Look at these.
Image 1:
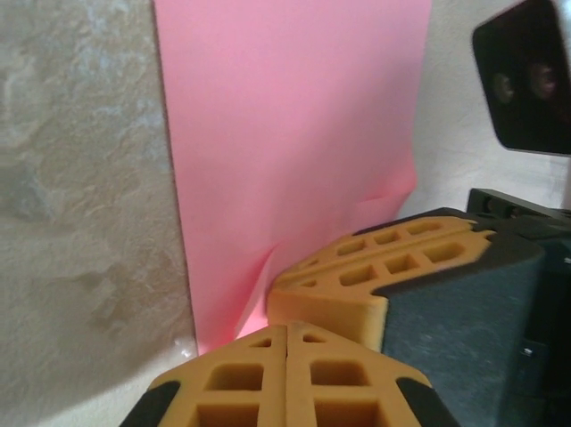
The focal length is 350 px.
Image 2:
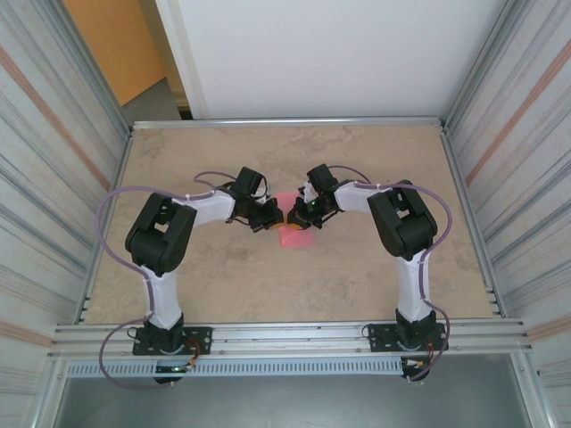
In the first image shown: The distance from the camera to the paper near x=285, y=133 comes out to 93 millimeters.
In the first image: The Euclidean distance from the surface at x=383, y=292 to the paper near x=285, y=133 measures 48 millimeters.
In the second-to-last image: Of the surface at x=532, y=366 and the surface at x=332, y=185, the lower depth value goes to the surface at x=532, y=366.
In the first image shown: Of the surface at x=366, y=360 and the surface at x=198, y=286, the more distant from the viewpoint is the surface at x=198, y=286.
